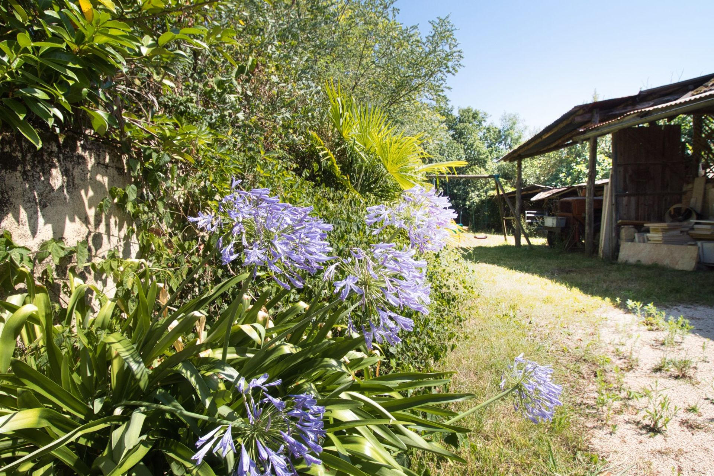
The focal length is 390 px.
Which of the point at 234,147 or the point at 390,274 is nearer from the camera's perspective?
the point at 390,274

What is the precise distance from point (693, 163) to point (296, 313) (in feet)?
35.1

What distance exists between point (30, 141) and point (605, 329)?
16.4 ft

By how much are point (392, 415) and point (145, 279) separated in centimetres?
138

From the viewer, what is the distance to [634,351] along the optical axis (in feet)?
11.8

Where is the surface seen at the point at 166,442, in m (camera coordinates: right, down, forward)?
(-0.60, 0.64, 1.21)

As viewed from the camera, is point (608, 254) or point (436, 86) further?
point (436, 86)

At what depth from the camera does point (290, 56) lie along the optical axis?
374 cm

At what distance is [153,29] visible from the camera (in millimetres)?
2230

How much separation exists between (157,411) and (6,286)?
3.42ft

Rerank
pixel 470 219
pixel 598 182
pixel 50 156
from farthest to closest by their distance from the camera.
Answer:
pixel 470 219 > pixel 598 182 > pixel 50 156

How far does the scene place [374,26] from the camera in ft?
30.6

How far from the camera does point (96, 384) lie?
137cm

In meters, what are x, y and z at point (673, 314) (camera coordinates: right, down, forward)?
(3.74, 0.90, 4.59)

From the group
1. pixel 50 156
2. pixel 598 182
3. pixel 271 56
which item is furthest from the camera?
pixel 598 182

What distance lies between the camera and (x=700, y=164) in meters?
8.66

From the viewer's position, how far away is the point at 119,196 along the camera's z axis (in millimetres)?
2113

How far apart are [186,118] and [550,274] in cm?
685

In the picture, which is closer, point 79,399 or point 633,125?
point 79,399

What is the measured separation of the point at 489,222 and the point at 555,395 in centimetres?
2200

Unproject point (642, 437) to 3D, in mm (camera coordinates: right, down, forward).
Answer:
(1721, 1202, 2348)

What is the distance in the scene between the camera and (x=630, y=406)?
268cm

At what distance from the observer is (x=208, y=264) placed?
2352mm
